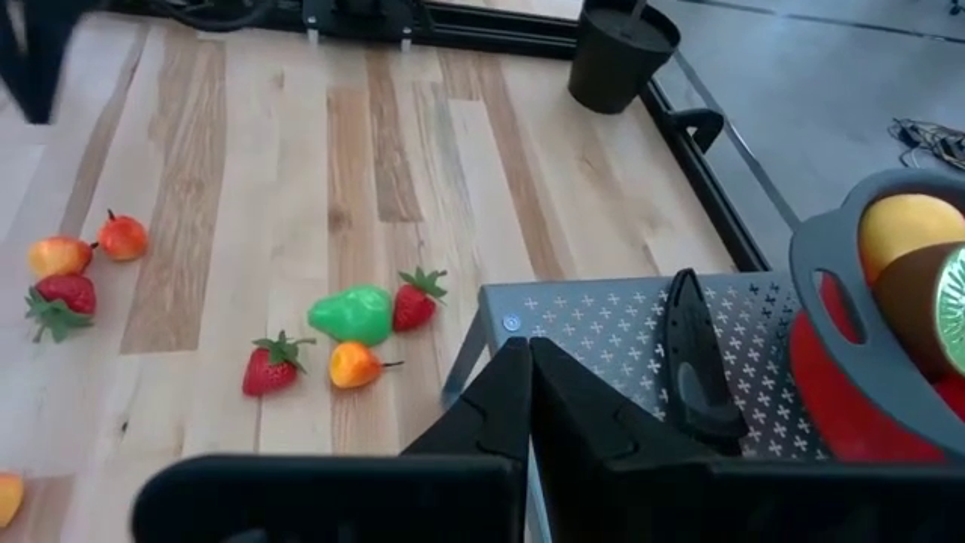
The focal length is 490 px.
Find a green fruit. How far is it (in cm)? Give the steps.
Location: (350, 315)
Opposite edges: (308, 315), (391, 315)
Size in the image = 391 - 308 = 83 px
Real size: about 6.1 cm
Distance from the camera = focal length * real size / size in the image = 490 * 6.1 / 83 = 36.0 cm
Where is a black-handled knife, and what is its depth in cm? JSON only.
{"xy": [704, 415], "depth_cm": 21.8}
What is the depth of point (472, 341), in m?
0.292
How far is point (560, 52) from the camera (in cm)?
65.9
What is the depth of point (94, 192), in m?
0.386
